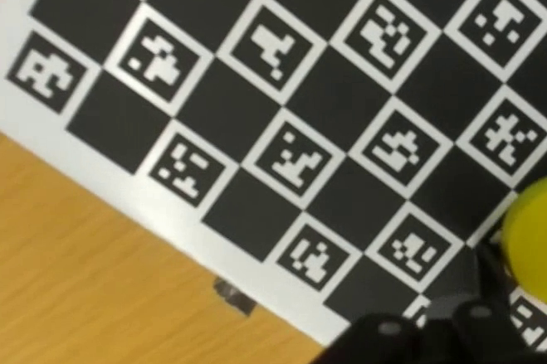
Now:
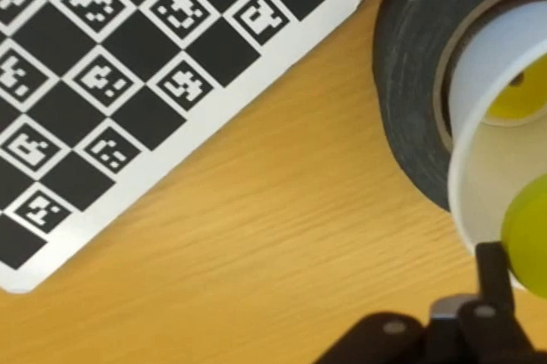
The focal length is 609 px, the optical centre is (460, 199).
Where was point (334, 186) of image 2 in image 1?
out of view
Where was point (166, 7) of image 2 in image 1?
out of view
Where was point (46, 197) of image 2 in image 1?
out of view
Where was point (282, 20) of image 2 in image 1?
out of view
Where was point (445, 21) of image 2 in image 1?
out of view
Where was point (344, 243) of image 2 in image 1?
out of view
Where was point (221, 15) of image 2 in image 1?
out of view
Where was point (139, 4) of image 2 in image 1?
out of view
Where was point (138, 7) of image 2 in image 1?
out of view
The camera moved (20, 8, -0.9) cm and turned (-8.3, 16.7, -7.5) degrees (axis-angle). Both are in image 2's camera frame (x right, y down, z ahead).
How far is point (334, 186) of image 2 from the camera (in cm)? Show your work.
Match in image 1: out of view, so can't triangulate
Estimated depth: about 28.3 cm
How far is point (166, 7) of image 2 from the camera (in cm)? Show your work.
Match in image 1: out of view, so can't triangulate
Estimated depth: about 22.0 cm
